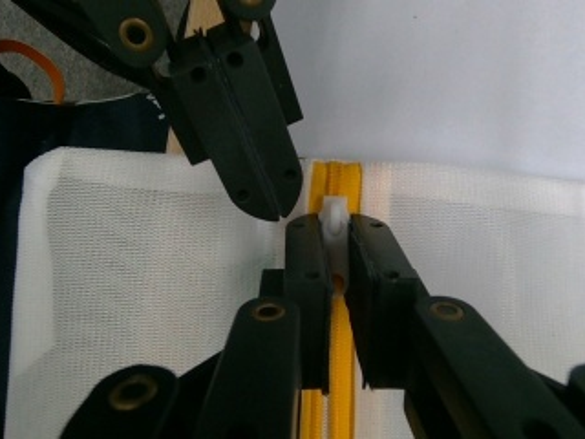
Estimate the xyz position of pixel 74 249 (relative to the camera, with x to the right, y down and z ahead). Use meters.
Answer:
(-0.059, 0.008, 0.107)

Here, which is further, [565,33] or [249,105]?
[565,33]

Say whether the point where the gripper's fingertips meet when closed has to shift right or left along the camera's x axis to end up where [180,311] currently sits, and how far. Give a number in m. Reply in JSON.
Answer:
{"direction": "left", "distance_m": 0.042}

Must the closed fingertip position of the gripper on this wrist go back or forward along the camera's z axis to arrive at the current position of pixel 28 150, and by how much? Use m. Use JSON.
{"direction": "forward", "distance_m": 0.057}

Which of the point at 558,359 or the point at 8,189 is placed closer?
the point at 558,359

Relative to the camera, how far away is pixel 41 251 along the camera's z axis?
10.8 centimetres

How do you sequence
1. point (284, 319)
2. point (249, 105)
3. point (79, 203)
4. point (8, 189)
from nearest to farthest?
1. point (284, 319)
2. point (249, 105)
3. point (79, 203)
4. point (8, 189)

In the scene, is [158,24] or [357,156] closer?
[158,24]

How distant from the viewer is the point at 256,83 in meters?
0.08

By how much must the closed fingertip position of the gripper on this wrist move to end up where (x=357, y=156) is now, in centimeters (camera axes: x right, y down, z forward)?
(0.8, -2.7, 0.3)

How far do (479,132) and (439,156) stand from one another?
1.5cm

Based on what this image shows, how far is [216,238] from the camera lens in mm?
110

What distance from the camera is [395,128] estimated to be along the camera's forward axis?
0.12 m

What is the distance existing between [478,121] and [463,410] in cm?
9.3

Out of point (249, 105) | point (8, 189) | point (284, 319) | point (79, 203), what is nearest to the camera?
point (284, 319)

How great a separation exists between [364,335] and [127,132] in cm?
15.8

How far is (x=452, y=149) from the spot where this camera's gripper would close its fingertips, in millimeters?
47

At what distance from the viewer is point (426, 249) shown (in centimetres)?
11.2

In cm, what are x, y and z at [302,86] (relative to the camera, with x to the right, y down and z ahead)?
(0.3, -3.8, 11.5)

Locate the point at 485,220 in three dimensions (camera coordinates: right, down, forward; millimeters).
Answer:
(56, 0, 113)

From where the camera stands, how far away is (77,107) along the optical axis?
0.632 ft

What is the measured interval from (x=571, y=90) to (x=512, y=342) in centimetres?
7.9

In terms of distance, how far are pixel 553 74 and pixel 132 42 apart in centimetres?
12.0

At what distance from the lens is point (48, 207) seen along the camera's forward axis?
0.11 metres

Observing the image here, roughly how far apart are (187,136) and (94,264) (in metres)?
0.05

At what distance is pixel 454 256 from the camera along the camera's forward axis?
0.11m

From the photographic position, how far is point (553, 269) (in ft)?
0.37
